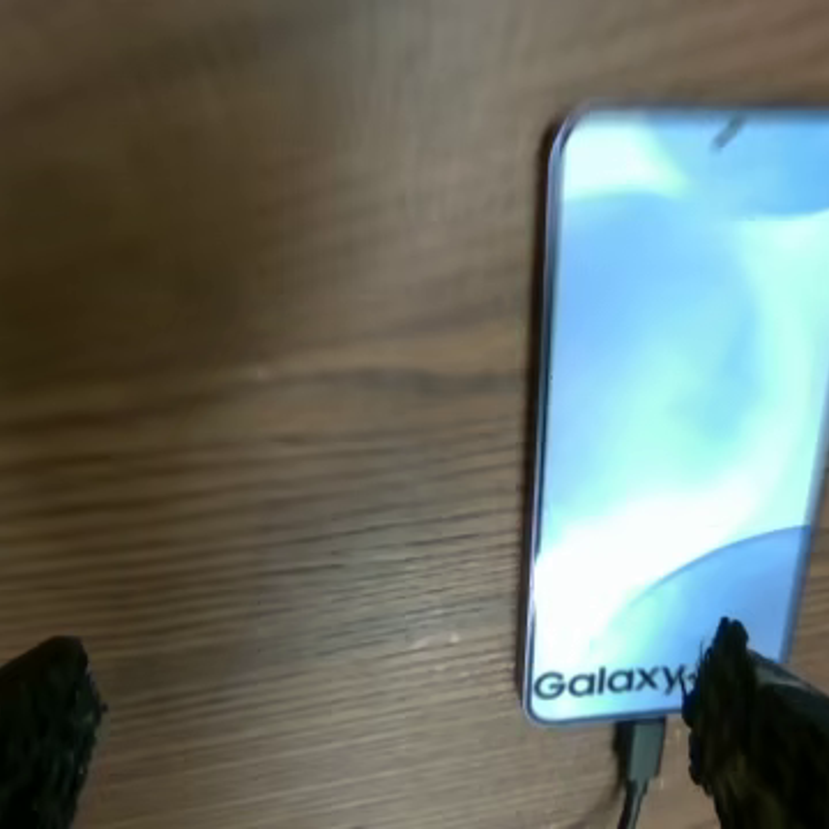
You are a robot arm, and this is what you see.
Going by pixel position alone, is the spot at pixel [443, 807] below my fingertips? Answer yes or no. Yes
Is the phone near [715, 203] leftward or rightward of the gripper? Right
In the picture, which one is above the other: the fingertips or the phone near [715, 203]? The phone near [715, 203]
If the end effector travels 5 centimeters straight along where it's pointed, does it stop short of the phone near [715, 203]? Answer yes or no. Yes
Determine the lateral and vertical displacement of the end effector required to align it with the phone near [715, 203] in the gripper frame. Right by 6.7 centimeters and up by 4.3 centimeters
